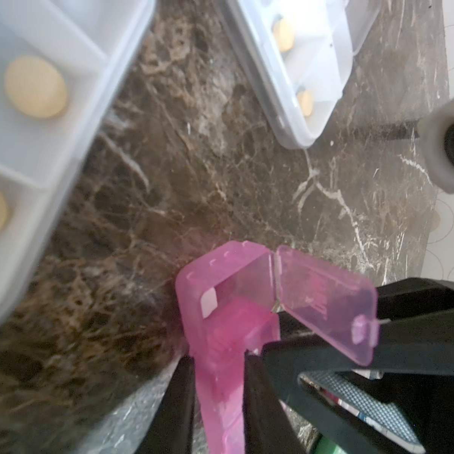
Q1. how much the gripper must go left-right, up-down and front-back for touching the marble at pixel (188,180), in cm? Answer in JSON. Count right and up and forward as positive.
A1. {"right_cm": -1.1, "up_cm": 6.0, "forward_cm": 3.0}

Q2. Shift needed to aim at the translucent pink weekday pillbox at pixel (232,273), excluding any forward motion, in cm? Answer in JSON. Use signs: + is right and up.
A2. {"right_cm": 0.5, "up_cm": 3.2}

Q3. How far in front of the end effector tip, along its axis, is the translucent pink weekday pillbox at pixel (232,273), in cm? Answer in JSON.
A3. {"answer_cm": 1.4}

